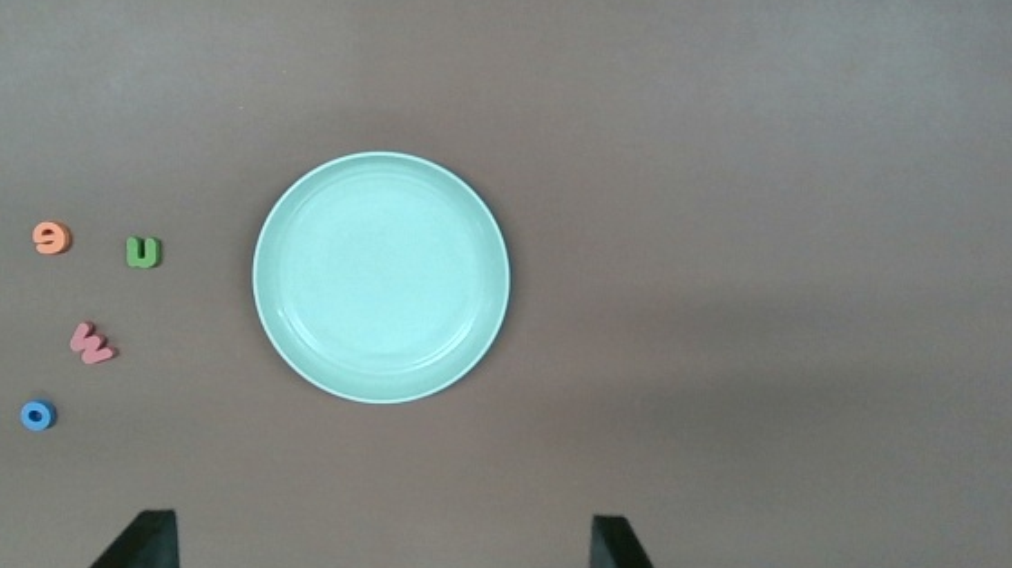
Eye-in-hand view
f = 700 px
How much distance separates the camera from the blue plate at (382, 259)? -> 56.2 centimeters
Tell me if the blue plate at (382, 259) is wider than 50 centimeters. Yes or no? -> no
